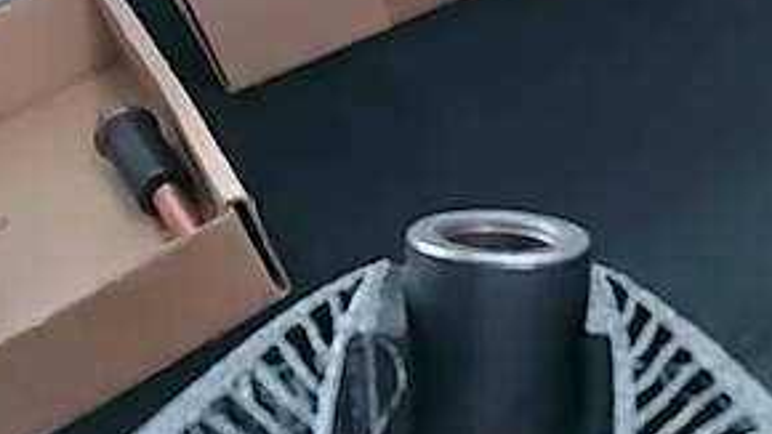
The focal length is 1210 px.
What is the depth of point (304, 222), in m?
0.379
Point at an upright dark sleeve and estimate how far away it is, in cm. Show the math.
Pixel: (491, 408)
Opposite edges: (411, 403), (586, 403)
Size in the image = 586 - 411 = 175 px
Actual size ≈ 1.9 cm
Depth = focal length × actual size / size in the image = 1210 × 1.9 / 175 = 13.1 cm
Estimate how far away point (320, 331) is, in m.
0.126
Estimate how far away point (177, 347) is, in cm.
33.9
